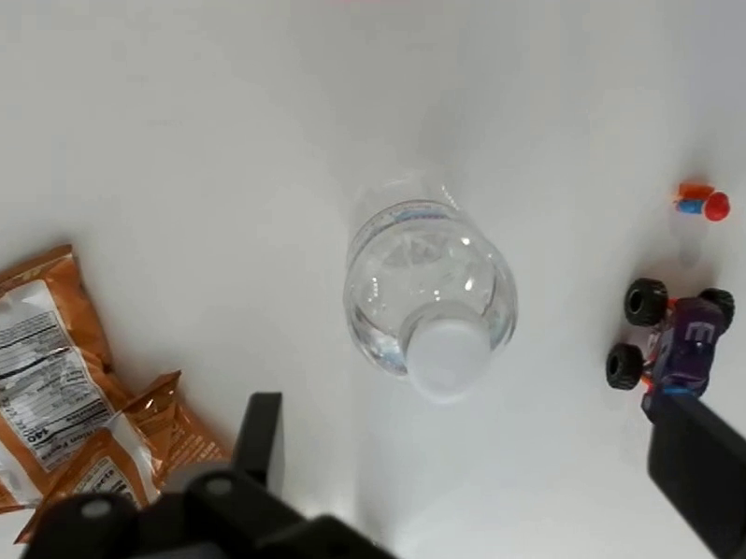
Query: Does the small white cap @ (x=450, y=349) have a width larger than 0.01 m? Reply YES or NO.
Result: YES
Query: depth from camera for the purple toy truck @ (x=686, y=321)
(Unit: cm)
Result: The depth is 36 cm.
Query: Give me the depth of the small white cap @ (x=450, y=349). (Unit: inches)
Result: Close to 8 in.
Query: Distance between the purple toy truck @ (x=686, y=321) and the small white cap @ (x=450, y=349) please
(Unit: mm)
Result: I'd say 217 mm.
